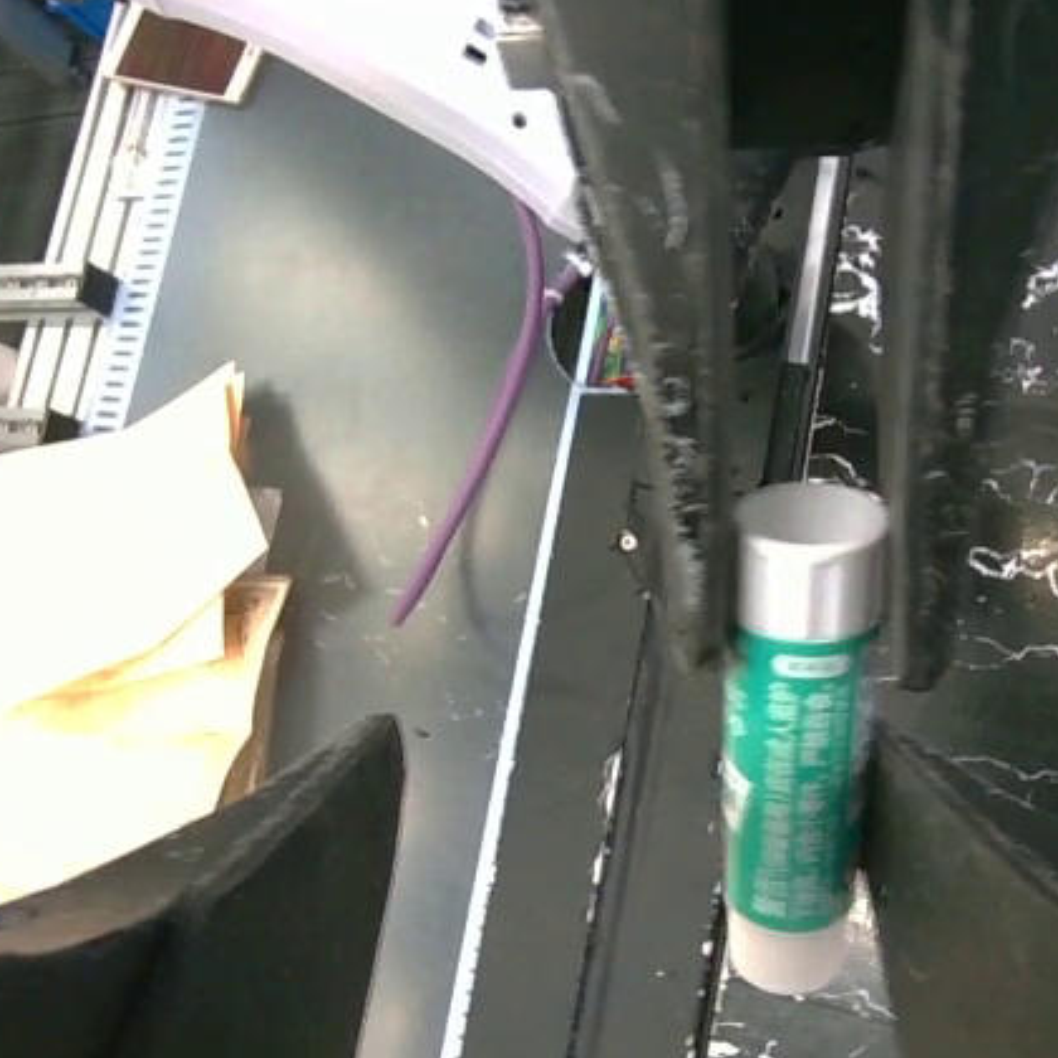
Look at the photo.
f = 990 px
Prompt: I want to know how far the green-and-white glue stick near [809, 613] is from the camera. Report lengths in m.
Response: 0.111

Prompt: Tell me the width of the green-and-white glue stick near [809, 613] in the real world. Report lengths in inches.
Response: 0.7

